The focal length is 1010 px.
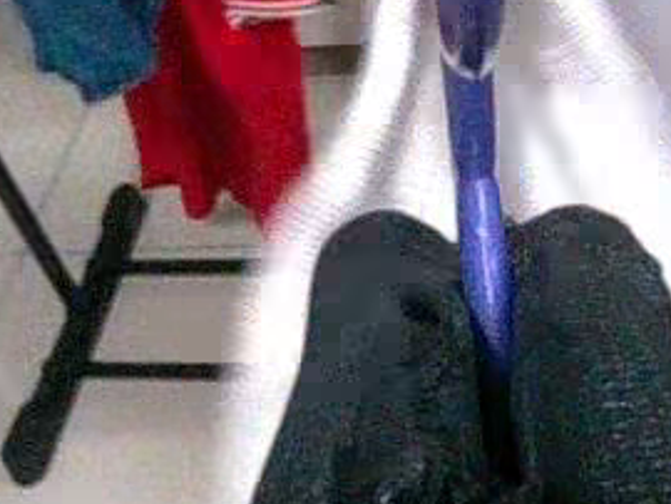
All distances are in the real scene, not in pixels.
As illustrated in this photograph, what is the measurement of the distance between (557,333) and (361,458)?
0.72 inches

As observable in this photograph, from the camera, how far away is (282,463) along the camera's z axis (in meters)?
0.067

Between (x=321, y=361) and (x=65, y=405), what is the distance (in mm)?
1000

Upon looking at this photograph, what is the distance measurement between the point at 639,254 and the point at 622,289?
0.013 m

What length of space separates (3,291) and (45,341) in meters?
0.098

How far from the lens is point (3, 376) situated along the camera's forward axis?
107.9 cm

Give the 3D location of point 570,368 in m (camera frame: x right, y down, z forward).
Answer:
(0.016, 0.008, 0.066)

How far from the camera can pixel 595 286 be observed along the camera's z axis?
74 mm

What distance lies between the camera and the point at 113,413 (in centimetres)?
101.3

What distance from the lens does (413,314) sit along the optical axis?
7.5 cm

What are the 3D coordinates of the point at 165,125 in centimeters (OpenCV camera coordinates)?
(-14.4, -11.0, 86.7)

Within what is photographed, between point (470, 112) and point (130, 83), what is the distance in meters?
0.592

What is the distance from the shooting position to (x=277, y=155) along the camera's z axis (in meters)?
0.690

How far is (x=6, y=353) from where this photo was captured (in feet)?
3.598

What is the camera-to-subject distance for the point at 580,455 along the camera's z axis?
0.198 feet

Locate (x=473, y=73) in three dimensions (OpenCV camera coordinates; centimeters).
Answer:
(1.3, -1.7, 9.1)

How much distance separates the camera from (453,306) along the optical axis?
77mm

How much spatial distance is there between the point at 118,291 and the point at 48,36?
19.24 inches
